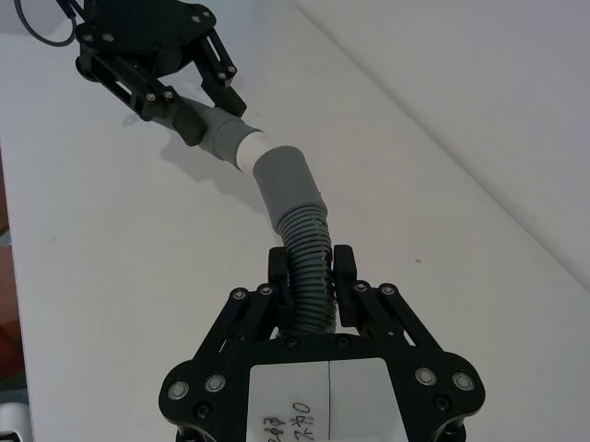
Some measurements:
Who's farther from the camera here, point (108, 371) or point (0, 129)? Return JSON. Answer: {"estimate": "point (0, 129)"}
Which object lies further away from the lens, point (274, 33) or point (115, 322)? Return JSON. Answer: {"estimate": "point (274, 33)"}
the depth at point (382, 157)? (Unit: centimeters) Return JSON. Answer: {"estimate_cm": 41.9}
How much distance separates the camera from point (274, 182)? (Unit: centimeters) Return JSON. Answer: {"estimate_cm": 18.2}
